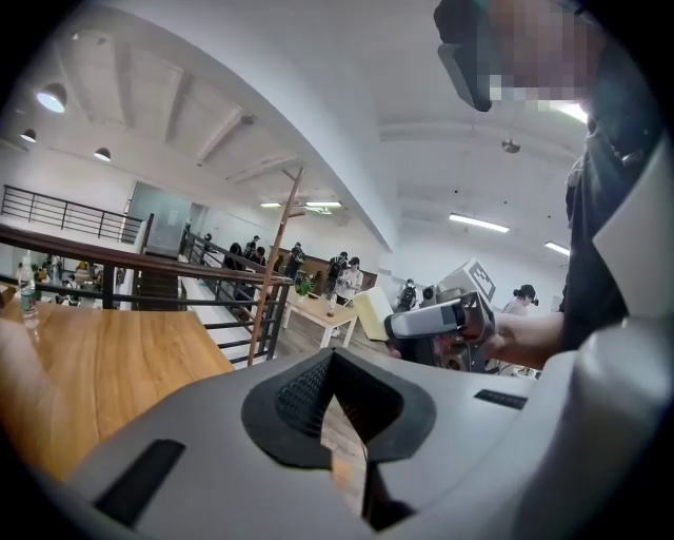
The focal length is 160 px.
Q1. Are the camera and the spot at pixel (349,403) separated by more than 0.2 m? Write 1 for yes and 0 for no.
A1. 0

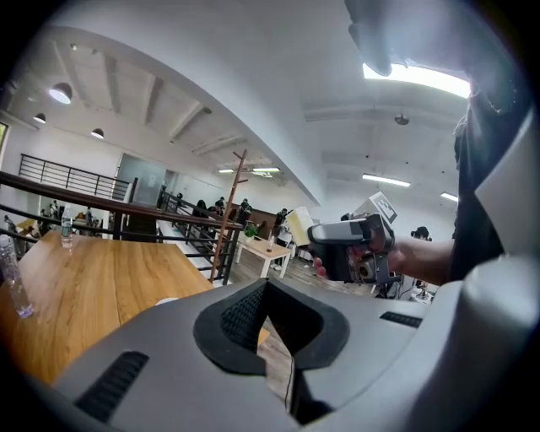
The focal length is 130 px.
Q2. Are the camera and the spot at pixel (348,143) separated by more than 5.3 m? Write 1 for yes and 0 for no.
A2. 0

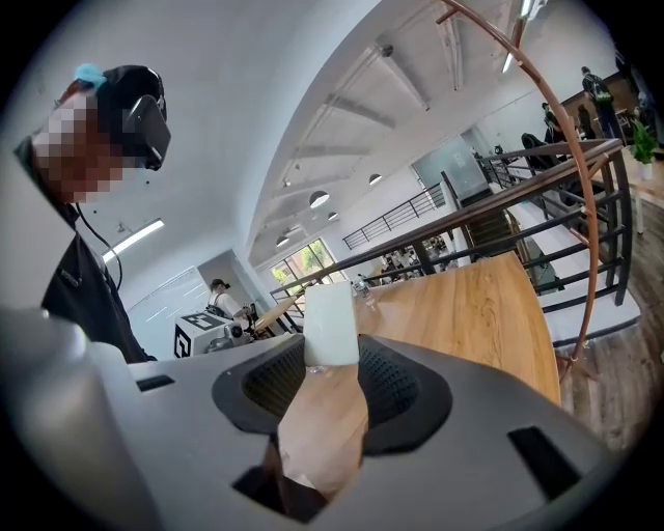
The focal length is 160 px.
Q3. Are the camera and the spot at pixel (230,165) separated by more than 0.8 m? Write 1 for yes and 0 for no.
A3. 1

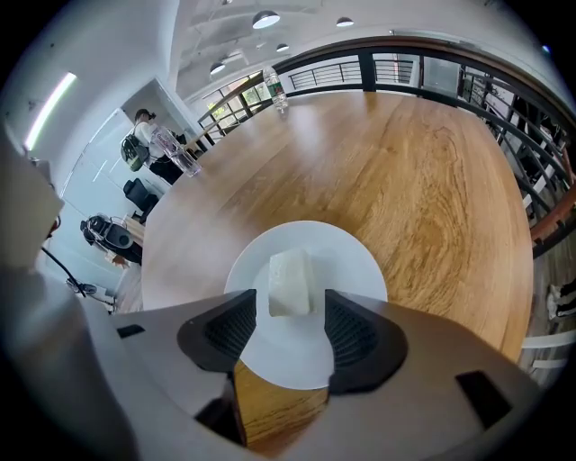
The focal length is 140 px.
Q4. Are the camera and the spot at pixel (265,264) separated by more than 0.1 m? Write 1 for yes and 0 for no.
A4. 1

